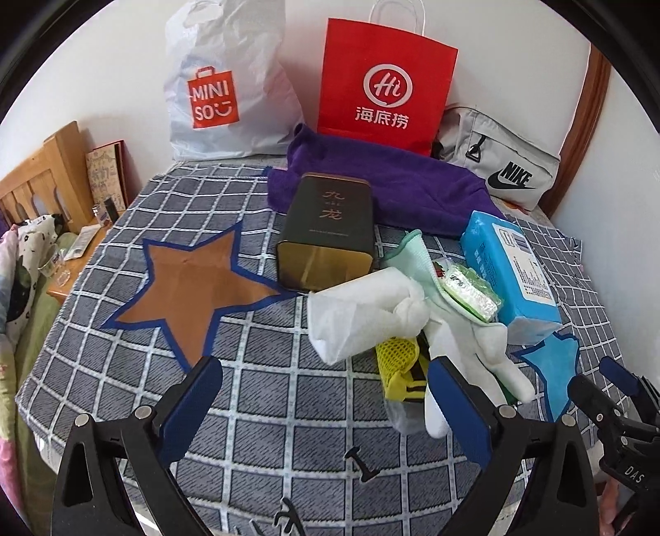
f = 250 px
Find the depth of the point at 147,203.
It's about 289 millimeters away.

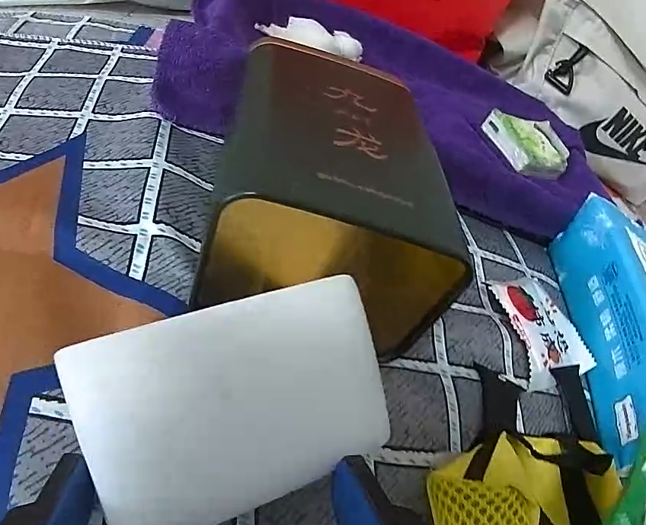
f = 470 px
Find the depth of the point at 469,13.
It's about 383 millimeters away.

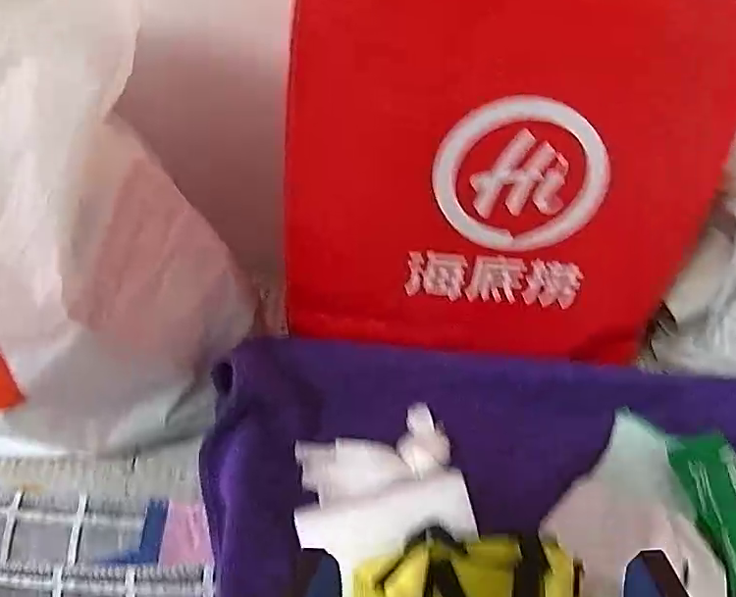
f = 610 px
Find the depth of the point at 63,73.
It's about 178 millimeters away.

